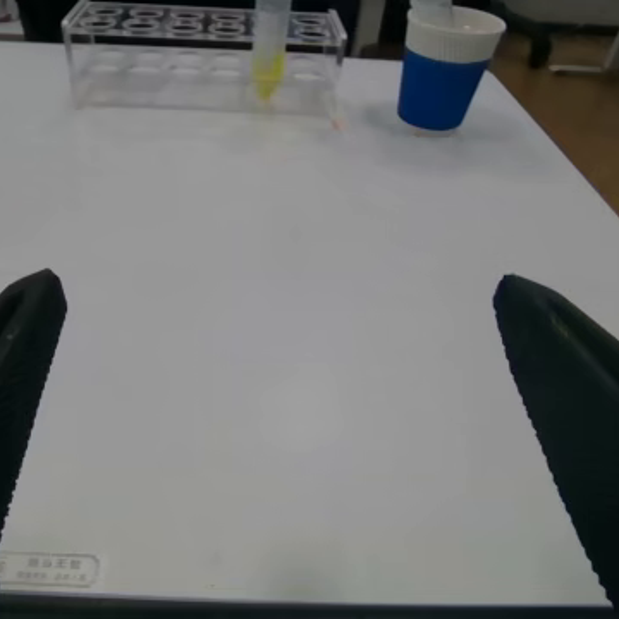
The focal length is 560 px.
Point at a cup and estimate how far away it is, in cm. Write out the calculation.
Position in the image: (451, 49)
Opposite edges: (404, 64), (483, 73)
Apparent size = √((483 - 404)² + (73 - 64)²) = 80 px
Physical size ≈ 6.4 cm
Depth = focal length · physical size / apparent size = 560 · 6.4 / 80 = 44.8 cm
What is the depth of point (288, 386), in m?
0.283
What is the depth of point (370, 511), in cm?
23.5
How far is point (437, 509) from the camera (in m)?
0.237
